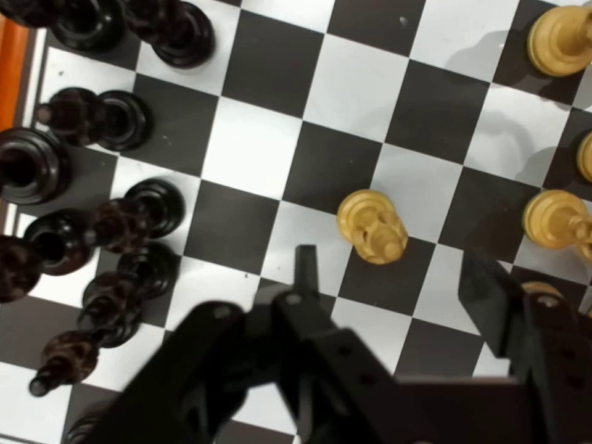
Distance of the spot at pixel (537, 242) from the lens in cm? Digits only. 21.0
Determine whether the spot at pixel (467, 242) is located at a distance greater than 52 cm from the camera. no
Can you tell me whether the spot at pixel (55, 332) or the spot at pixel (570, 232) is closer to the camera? spot at pixel (570, 232)
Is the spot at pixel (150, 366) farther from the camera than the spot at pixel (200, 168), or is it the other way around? spot at pixel (200, 168)
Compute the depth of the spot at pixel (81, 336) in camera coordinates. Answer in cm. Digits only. 18.7
